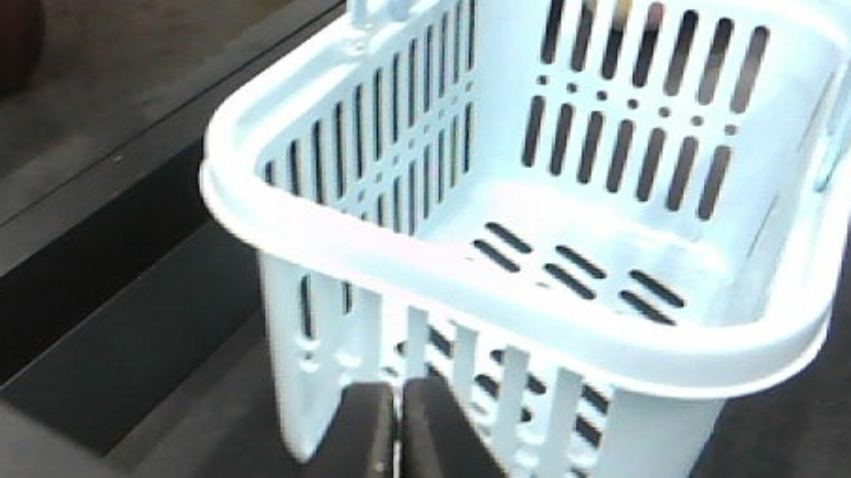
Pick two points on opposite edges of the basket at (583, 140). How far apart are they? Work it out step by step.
True size: about 20.3 cm
Edges: (316, 35), (845, 244)
Size in pixels = sqrt((845 - 316)^2 + (244 - 35)^2) = 569 px
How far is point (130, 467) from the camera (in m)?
0.390
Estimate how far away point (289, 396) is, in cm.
32.9
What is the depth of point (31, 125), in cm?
58.2
